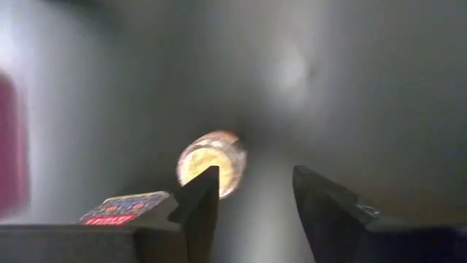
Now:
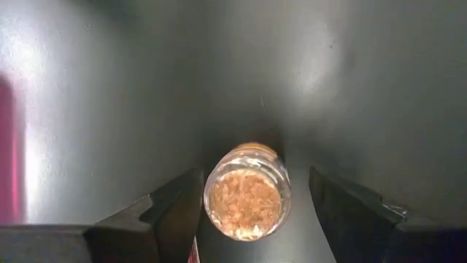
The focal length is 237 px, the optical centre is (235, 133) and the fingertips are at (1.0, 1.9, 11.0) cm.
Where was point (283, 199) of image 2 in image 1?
[235, 169]
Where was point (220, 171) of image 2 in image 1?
[190, 150]
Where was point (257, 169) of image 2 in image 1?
[217, 148]
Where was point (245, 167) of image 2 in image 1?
[208, 147]
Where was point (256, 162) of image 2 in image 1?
[218, 144]
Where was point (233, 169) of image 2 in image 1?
[199, 147]
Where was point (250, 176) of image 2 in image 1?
[212, 153]
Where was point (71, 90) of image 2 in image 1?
[66, 89]
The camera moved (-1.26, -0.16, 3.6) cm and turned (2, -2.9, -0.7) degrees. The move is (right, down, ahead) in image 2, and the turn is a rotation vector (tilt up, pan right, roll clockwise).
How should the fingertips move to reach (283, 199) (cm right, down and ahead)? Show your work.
In image 1: (235, 169)
Lens distortion: small
Corrected for the turn = (235, 169) rotated by (-2, 2.9, 0.7) degrees = (247, 178)
Shift in x = 247 − 283 = -36 px
Pixels from centre = 247 − 235 = 12 px
Depth = (focal length × move right − pixels from centre × move ahead) ÷ shift = (237 × (-1.26) − 12 × 3.6) ÷ (-36) = (-298.62 − 43.2) ÷ (-36) = -341.82 ÷ (-36) = 9.5 cm
Right of the camera = (x − centre x) × depth ÷ focal length = (283 − 235) × 9.5 ÷ 237 = 1.9 cm
Down from the camera = (y − centre y) × depth ÷ focal length = (199 − 133) × 9.5 ÷ 237 = 2.6 cm
From the fingertips = (right, down, depth) − fingertips = (1.9, 2.6, 9.5) − (1.0, 1.9, 11.0) = (0.9, 0.7, -1.5) cm
If I closed now, would that point be between the fingertips? yes
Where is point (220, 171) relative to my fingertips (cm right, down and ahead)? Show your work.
In image 1: (190, 150)
Lens distortion: small
Corrected for the turn = (190, 150) rotated by (-2, 2.9, 0.7) degrees = (202, 158)
Shift in x = 202 − 220 = -18 px
Pixels from centre = 202 − 235 = -33 px
Depth = (focal length × move right − pixels from centre × move ahead) ÷ shift = (237 × (-1.26) − (-33) × 3.6) ÷ (-18) = (-298.62 − (-118.8)) ÷ (-18) = -179.82 ÷ (-18) = 10.0 cm
Right of the camera = (x − centre x) × depth ÷ focal length = (220 − 235) × 10.0 ÷ 237 = -0.6 cm
Down from the camera = (y − centre y) × depth ÷ focal length = (171 − 133) × 10.0 ÷ 237 = 1.6 cm
From the fingertips = (right, down, depth) − fingertips = (-0.6, 1.6, 10.0) − (1.0, 1.9, 11.0) = (-1.6, -0.3, -1.0) cm
If I closed now, would that point be between the fingertips? yes
